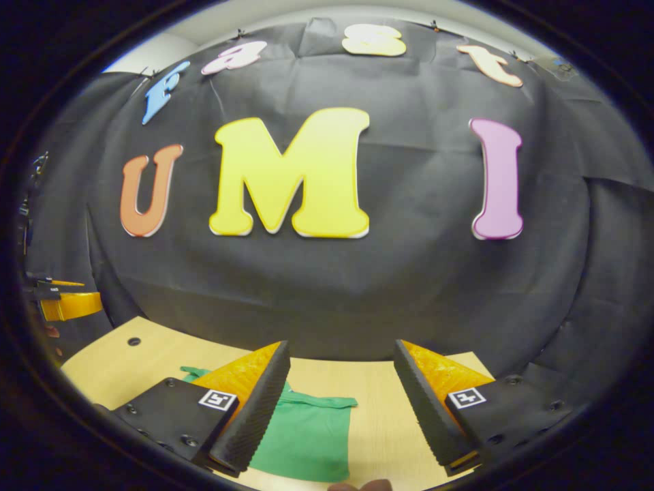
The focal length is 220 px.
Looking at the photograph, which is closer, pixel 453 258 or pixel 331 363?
pixel 453 258

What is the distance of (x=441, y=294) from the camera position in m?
0.412

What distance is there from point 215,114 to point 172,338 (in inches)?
28.83

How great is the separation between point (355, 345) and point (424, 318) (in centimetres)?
17.7

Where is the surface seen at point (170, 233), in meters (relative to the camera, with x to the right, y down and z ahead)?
(-0.412, -0.039, 0.463)

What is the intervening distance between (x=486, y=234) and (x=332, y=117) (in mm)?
434

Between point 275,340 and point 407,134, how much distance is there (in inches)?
24.01

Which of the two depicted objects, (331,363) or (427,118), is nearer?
(427,118)

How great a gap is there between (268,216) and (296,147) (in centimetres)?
17.1

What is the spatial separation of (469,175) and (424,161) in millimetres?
106

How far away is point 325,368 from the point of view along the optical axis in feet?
1.484

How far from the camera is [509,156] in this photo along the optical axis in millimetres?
325

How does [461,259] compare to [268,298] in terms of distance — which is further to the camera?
[268,298]

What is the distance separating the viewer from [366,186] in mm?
398

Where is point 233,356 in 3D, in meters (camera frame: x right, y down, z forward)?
(-0.254, 0.328, 0.468)

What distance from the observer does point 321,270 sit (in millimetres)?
429

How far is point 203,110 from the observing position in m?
0.420

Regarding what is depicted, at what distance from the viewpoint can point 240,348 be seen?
0.502 metres

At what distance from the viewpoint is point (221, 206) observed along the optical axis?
0.438m

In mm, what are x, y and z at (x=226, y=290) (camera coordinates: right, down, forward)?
(-236, 118, 462)

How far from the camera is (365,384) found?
39.1 cm
